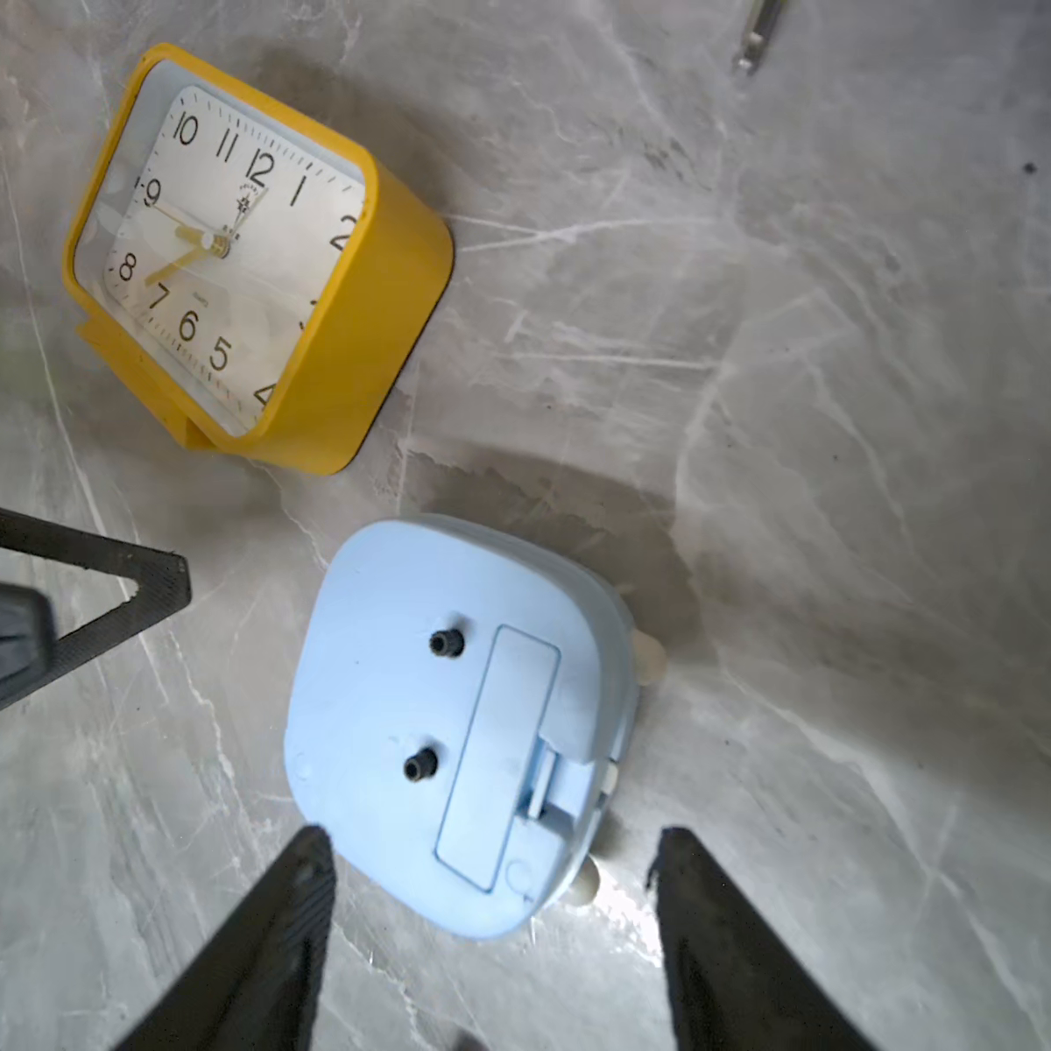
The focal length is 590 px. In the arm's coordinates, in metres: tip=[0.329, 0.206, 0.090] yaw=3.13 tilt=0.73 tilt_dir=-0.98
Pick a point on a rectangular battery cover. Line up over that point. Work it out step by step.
Rectangular battery cover: pixel (498, 745)
Where the gripper would land: (580, 785)
Error right in the image ~ -0.020 m
Error up in the image ~ 0.007 m
Image right, in the arm's axes = (cos(yaw), sin(yaw)) = (cos(3.13), sin(3.13)) = (-1.000, 0.012)
Image up, in the arm's axes = (-sin(yaw), cos(yaw)) = (-0.012, -1.000)
Move = error right * image right + error up * image up = -0.020 * (-1.000, 0.012) + 0.007 * (-0.012, -1.000) = (0.020, -0.007) m
Target = tip + move = (0.329, 0.206) + (0.020, -0.007) = (0.349, 0.199) m
Distance to move = sqrt(0.020**2 + (-0.007)**2) = 0.021 m
Already lined up (within 0.02 m)? 0.021 >= 0.02, so no
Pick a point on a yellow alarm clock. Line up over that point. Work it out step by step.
Yellow alarm clock: pixel (244, 264)
Where the gripper would land: (580, 785)
Error right in the image ~ -0.124 m
Error up in the image ~ 0.149 m
Image right, in the arm's axes = (cos(yaw), sin(yaw)) = (cos(3.13), sin(3.13)) = (-1.000, 0.012)
Image up, in the arm's axes = (-sin(yaw), cos(yaw)) = (-0.012, -1.000)
Move = error right * image right + error up * image up = -0.124 * (-1.000, 0.012) + 0.149 * (-0.012, -1.000) = (0.122, -0.150) m
Target = tip + move = (0.329, 0.206) + (0.122, -0.150) = (0.451, 0.056) m
Distance to move = sqrt(0.122**2 + (-0.150)**2) = 0.193 m
Already lined up (within 0.02 m)? 0.193 >= 0.02, so no
